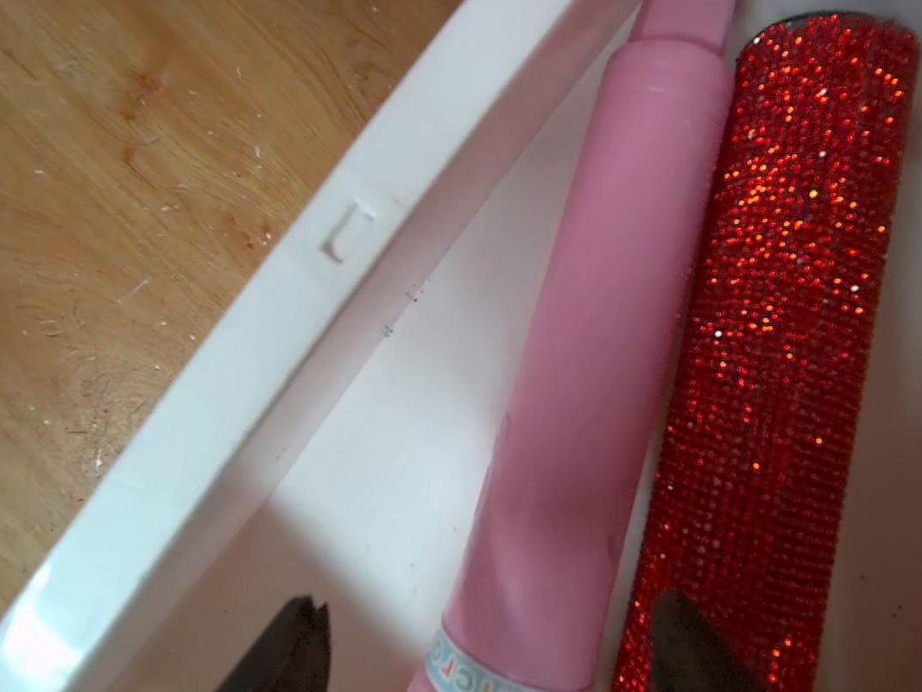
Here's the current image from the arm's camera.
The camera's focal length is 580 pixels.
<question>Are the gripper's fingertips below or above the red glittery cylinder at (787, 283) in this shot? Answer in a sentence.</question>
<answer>In the shot, the gripper's fingertips are below the red glittery cylinder at (787, 283).</answer>
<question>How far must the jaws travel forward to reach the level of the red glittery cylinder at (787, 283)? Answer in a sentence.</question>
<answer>Along the tool axis, the red glittery cylinder at (787, 283) sits beyond the tool tip by 5.1 centimeters.</answer>
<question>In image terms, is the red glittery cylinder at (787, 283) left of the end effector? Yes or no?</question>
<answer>No</answer>
